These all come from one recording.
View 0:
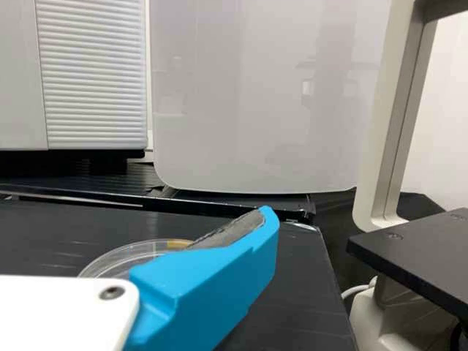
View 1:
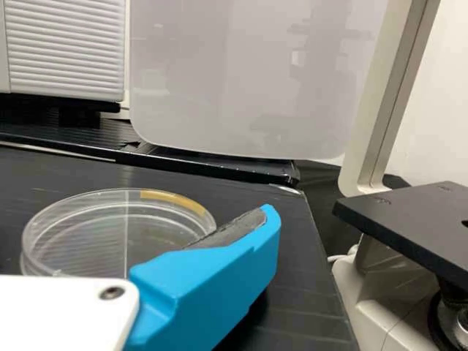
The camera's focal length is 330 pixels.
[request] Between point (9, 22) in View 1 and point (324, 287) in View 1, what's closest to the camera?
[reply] point (324, 287) in View 1
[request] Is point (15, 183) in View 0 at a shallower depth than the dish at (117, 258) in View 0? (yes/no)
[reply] no
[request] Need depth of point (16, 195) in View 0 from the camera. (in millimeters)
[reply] around 422 millimetres
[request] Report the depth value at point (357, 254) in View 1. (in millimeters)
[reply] around 278 millimetres
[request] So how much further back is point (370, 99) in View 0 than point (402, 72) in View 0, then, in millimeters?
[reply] around 105 millimetres
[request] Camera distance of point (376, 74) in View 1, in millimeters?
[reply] around 289 millimetres
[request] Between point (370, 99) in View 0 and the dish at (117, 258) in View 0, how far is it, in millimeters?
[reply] around 334 millimetres
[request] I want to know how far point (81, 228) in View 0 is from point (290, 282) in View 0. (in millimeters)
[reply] around 190 millimetres
